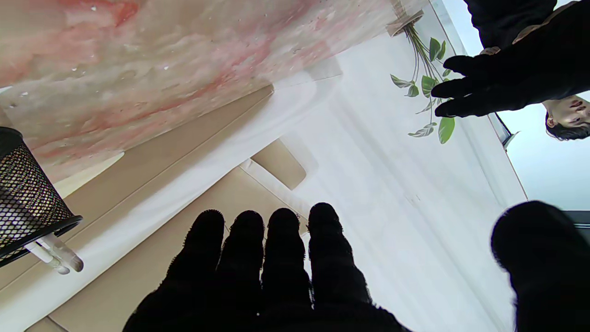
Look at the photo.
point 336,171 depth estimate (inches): 26.3
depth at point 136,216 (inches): 17.8
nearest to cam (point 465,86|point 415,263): point 465,86
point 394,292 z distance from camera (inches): 25.6
